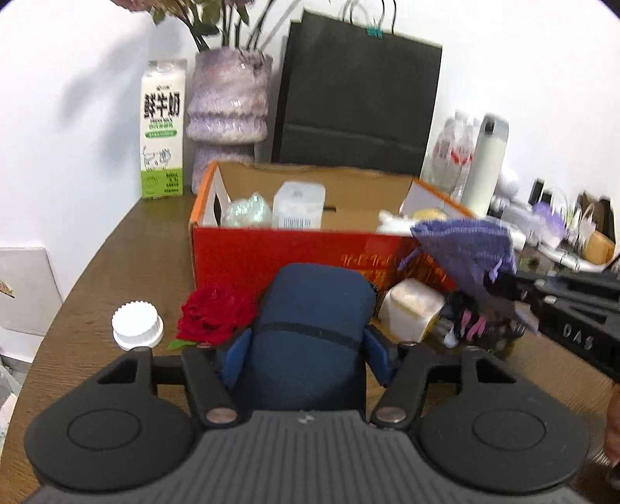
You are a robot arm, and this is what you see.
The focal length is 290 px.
Operator: which is deeper point (494, 148) or point (497, 249)
Format: JSON
Robot: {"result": "point (494, 148)"}
Operator: For this image, determine the depth of point (509, 259). [millimeters] A rough figure will do. Format: JSON
Robot: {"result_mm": 162}
Operator: From where the camera stands, is point (206, 295) or point (341, 133) closer? Format: JSON
Robot: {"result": "point (206, 295)"}
Operator: If you measured from the camera, would point (359, 324) or point (119, 247) be closer? Format: JSON
Robot: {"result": "point (359, 324)"}
Operator: If you stretched a string from point (494, 148) straight to point (497, 249), how long would it be? [millimeters] A rough figure will do. Format: JSON
Robot: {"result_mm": 422}
Operator: Estimate, in the real 3D scene, the distance from point (119, 247) to point (341, 133). [millimeters] A rough figure will do. Format: JSON
Robot: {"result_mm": 367}
